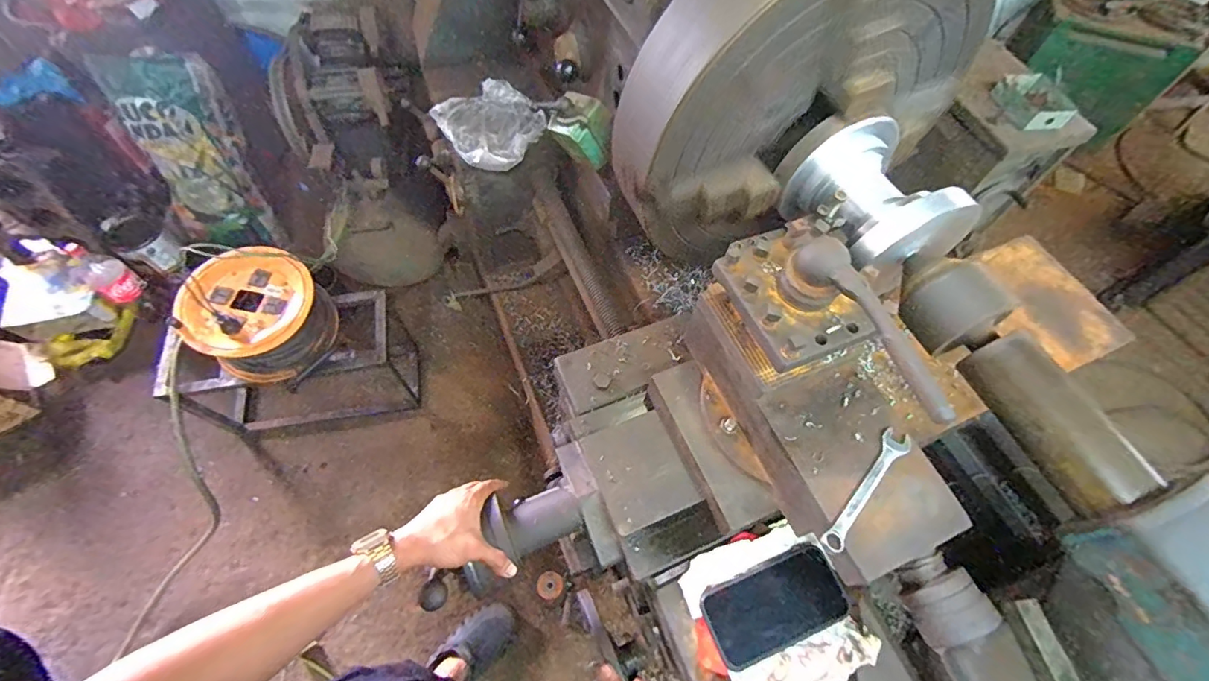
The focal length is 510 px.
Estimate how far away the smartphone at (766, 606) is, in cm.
58.2
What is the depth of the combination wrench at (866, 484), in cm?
51.4
